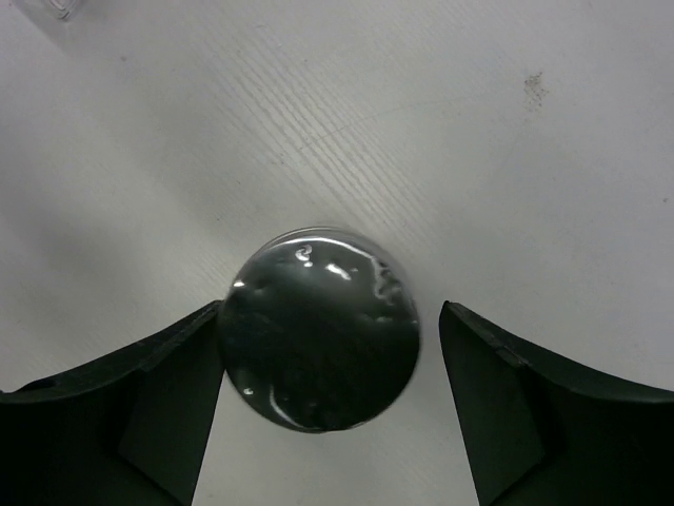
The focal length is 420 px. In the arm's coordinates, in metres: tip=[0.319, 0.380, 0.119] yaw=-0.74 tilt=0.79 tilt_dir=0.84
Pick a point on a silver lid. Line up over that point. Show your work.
Silver lid: at (319, 329)
Where the gripper would land: (333, 309)
Gap right in the image ~ -0.003 m
Gap up in the image ~ 0.003 m
Image right, in the arm's axes = (cos(yaw), sin(yaw)) = (cos(-0.74), sin(-0.74)) = (0.738, -0.674)
Image up, in the arm's axes = (-sin(yaw), cos(yaw)) = (0.674, 0.738)
Move = gap right * image right + gap up * image up = -0.003 * (0.738, -0.674) + 0.003 * (0.674, 0.738) = (0.000, 0.004) m
Goal = tip + move = (0.319, 0.380) + (0.000, 0.004) = (0.319, 0.384) m
Distance to move = sqrt(0.000**2 + 0.004**2) = 0.004 m
Lined up to begin with (within 0.02 m)? 0.004 < 0.02, so yes
